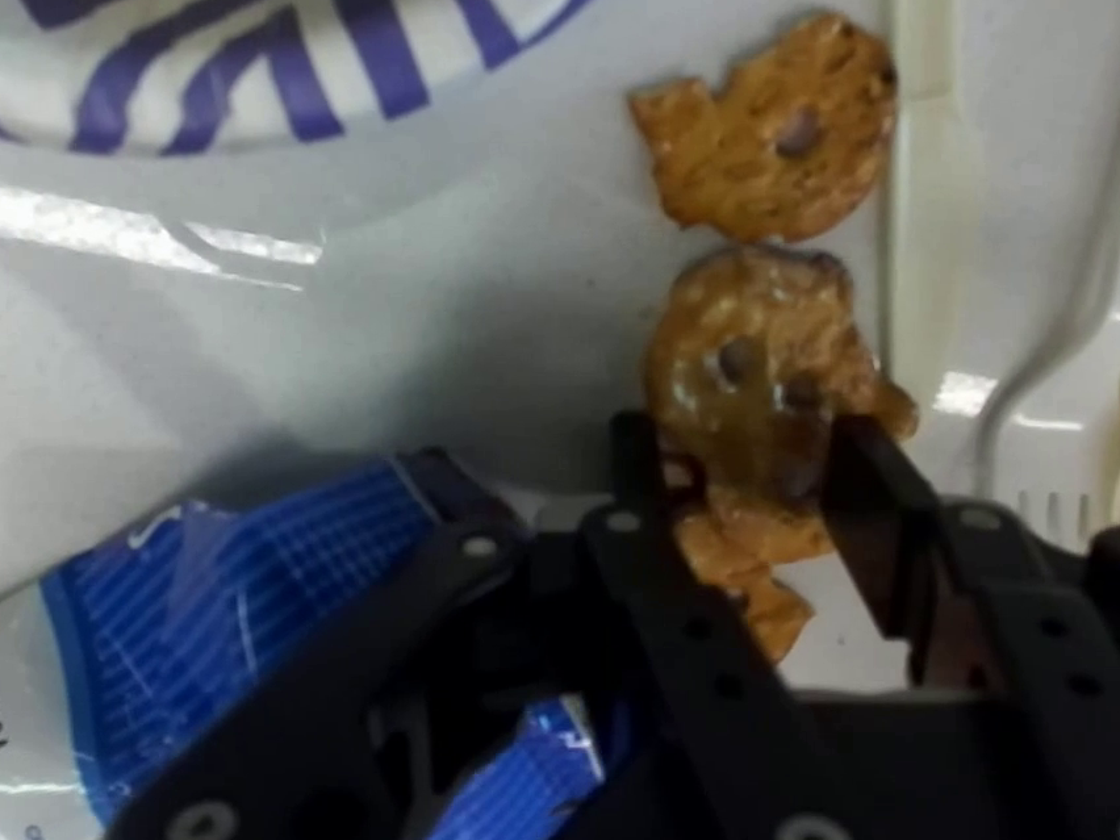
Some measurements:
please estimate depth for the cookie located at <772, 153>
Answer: 15.5 centimeters
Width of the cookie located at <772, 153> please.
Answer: 4.2 centimeters
